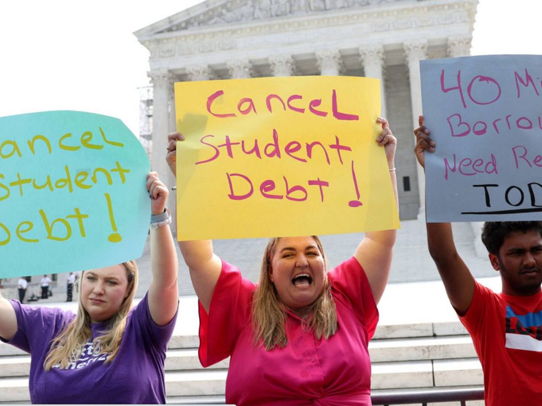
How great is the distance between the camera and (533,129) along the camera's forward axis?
2.59 m

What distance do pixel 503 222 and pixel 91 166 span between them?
202 cm

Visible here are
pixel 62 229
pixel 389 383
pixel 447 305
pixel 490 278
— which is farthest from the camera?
pixel 490 278

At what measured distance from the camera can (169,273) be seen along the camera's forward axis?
2.70 metres

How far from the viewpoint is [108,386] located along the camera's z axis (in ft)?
8.74

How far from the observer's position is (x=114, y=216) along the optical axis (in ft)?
8.14

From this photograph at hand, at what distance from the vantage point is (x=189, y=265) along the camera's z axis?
2.75 metres

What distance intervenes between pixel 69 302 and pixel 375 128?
19.0 m

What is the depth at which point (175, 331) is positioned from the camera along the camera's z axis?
8710 millimetres

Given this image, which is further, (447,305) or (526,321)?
(447,305)

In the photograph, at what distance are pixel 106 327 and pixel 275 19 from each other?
36.5 metres

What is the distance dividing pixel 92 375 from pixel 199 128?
1.27 m

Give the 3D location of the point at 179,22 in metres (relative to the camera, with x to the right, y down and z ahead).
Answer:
(-6.25, -12.41, 38.90)

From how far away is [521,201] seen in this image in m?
2.49

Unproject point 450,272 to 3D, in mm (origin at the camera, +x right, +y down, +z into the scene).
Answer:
(882, 343, 2712)

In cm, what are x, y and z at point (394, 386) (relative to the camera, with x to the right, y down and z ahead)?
(139, 208, 626)

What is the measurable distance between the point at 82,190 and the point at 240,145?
730 mm

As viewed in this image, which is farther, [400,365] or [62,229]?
[400,365]

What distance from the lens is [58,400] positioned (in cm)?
270

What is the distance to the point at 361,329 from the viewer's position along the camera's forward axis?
270 cm

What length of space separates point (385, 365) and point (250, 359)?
4664 mm

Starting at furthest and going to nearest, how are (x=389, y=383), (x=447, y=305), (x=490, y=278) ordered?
(x=490, y=278)
(x=447, y=305)
(x=389, y=383)

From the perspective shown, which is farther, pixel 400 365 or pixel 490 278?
pixel 490 278
